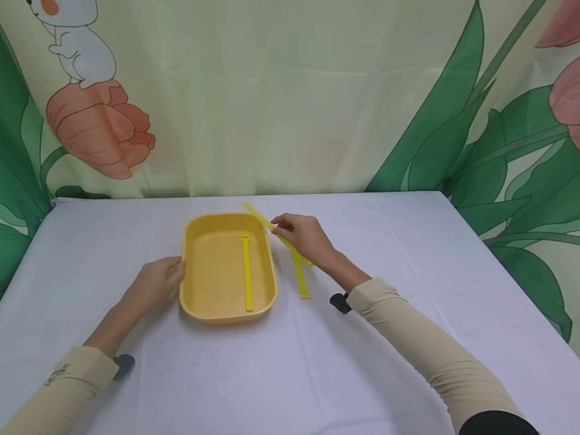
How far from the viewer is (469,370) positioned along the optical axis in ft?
1.079

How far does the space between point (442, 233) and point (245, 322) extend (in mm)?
506

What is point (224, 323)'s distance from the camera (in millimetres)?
488

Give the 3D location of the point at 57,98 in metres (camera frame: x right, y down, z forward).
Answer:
(-0.406, -0.232, 0.450)

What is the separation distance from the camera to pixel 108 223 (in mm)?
598

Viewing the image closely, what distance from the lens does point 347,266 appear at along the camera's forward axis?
46.2cm

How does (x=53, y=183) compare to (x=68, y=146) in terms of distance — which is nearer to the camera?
(x=68, y=146)

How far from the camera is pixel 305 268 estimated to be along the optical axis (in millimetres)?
589

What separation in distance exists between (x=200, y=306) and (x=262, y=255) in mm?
166

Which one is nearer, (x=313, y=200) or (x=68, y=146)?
(x=68, y=146)

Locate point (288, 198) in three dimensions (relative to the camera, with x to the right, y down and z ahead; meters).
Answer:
(-0.006, -0.062, 0.830)

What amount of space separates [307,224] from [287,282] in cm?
15.5

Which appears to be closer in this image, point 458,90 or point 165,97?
point 165,97

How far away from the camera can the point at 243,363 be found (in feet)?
1.499

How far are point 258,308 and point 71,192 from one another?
0.583 meters

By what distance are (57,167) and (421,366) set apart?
0.815 metres

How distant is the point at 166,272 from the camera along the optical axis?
439 mm

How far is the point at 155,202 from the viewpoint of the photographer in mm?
669

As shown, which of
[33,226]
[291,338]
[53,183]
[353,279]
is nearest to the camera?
[353,279]

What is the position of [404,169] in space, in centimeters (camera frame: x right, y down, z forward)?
(29.0, -13.6, 76.3)

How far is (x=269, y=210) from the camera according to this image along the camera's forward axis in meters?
0.723

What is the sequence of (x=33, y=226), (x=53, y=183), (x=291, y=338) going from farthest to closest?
1. (x=53, y=183)
2. (x=33, y=226)
3. (x=291, y=338)

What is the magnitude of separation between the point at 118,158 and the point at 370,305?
588 mm
